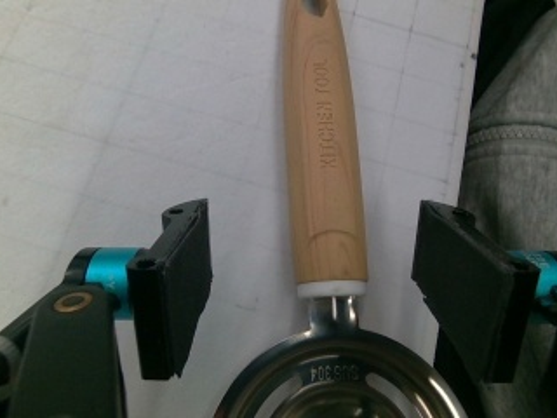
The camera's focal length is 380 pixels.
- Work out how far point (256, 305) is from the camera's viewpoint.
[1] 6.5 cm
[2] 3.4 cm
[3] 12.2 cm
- 3
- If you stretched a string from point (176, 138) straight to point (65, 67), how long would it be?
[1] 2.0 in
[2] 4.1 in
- 1
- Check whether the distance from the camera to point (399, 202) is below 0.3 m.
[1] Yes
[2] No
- 1
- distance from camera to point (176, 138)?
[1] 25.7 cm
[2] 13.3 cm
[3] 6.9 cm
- 2
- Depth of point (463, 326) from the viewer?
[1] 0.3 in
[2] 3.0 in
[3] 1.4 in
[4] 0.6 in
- 2
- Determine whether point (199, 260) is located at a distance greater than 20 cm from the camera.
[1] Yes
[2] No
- 2
